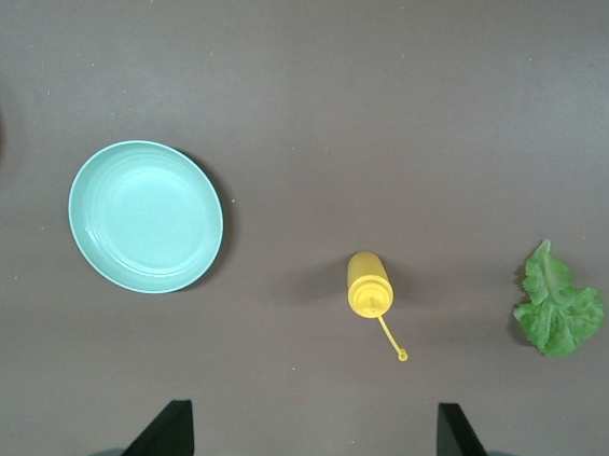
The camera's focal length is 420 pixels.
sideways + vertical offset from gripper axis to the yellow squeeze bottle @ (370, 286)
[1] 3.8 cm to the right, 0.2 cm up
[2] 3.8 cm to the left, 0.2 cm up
1

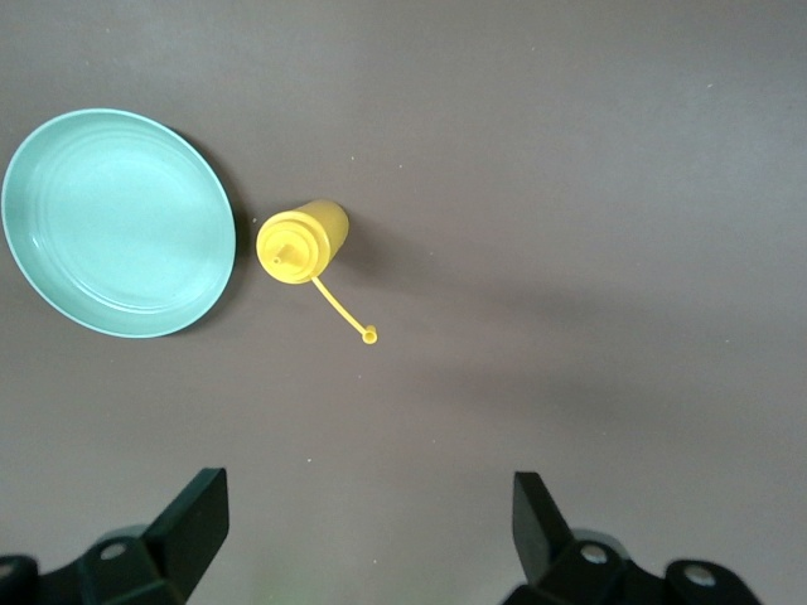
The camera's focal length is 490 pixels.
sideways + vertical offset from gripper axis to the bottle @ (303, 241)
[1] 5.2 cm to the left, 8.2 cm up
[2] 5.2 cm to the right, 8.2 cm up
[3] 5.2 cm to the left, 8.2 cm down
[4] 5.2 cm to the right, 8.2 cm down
1

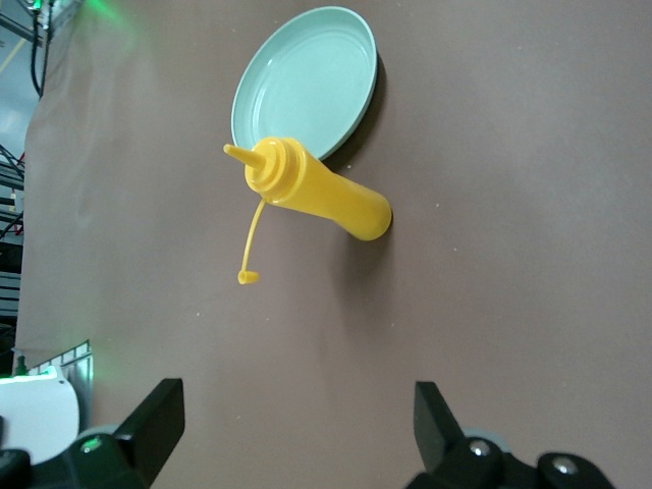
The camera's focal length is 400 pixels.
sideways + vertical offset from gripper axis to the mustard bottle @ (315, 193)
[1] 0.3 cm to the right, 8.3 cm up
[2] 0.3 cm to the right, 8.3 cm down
1

